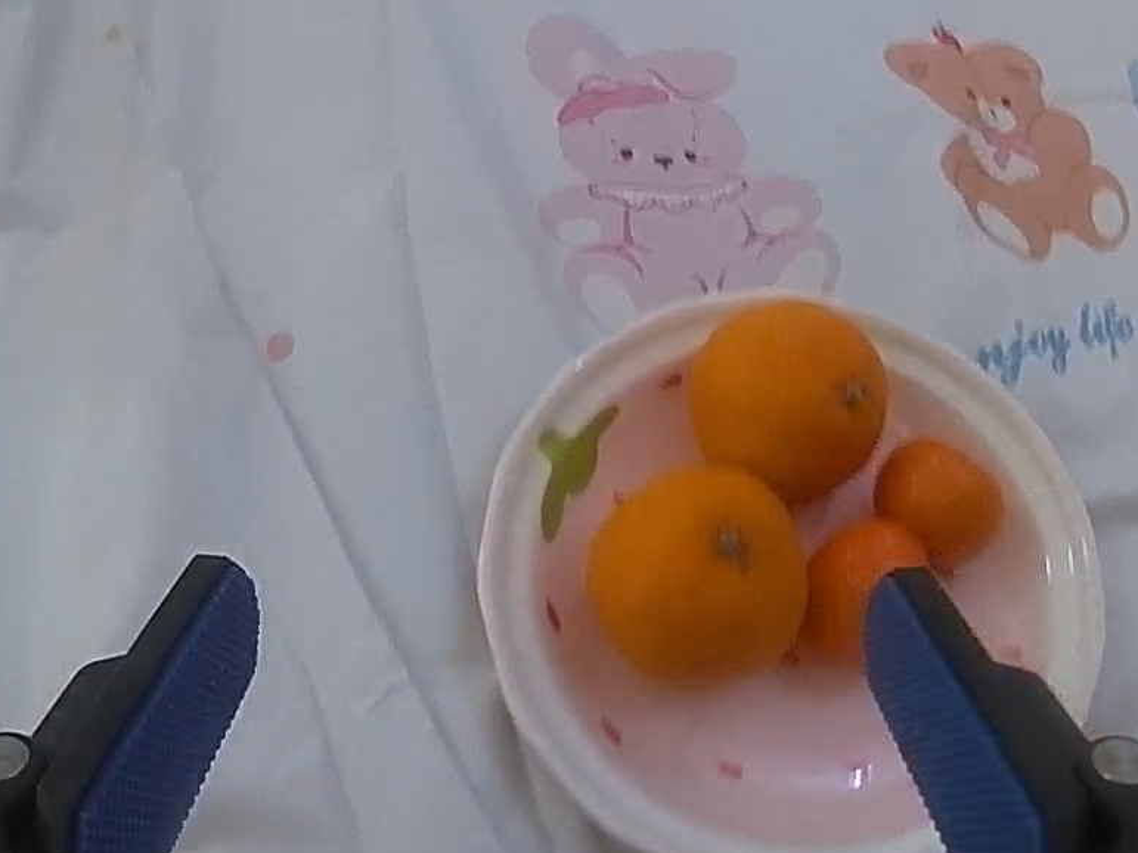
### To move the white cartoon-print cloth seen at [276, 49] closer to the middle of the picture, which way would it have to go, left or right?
Right

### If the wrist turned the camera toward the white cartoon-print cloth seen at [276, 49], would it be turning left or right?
Left

